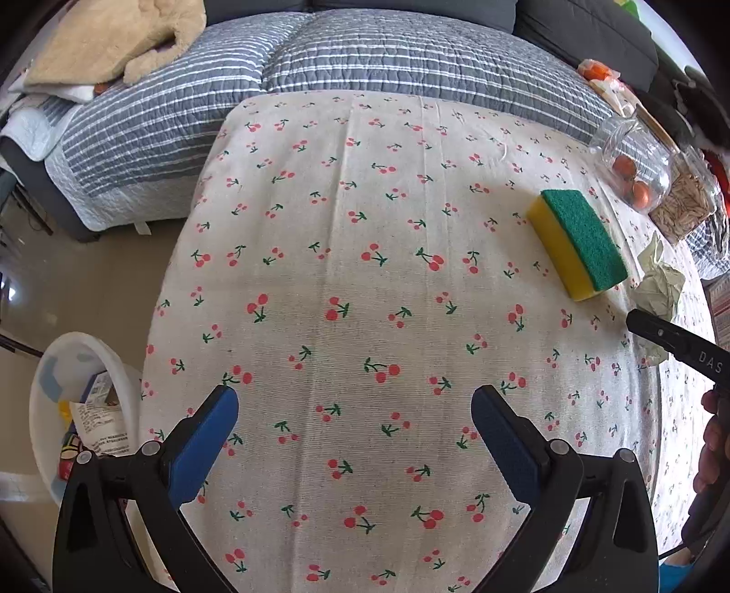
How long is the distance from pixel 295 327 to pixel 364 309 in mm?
38

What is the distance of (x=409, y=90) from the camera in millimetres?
249

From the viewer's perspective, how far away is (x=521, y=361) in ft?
0.460

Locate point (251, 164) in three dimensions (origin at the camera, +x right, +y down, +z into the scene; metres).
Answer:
(-0.088, -0.118, 0.198)

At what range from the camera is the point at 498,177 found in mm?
196

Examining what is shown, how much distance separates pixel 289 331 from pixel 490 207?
16.5 cm

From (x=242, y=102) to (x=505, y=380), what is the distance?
35.4cm

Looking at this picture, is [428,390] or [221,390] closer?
[221,390]

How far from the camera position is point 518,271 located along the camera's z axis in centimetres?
16.3

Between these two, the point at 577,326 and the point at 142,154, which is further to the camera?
the point at 142,154

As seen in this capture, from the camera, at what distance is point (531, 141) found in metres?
0.223

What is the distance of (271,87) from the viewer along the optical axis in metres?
0.244

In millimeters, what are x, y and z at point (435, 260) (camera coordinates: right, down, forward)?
(47, -29, 162)

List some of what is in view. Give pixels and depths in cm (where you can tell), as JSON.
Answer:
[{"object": "striped-quilted sofa", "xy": [365, 55]}, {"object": "white bin", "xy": [82, 411]}, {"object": "tablecloth", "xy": [342, 274], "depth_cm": 15.6}]

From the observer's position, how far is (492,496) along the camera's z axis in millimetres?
111

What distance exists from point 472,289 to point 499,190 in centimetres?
10.0

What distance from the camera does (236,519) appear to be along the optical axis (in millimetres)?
104

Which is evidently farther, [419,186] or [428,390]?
[419,186]
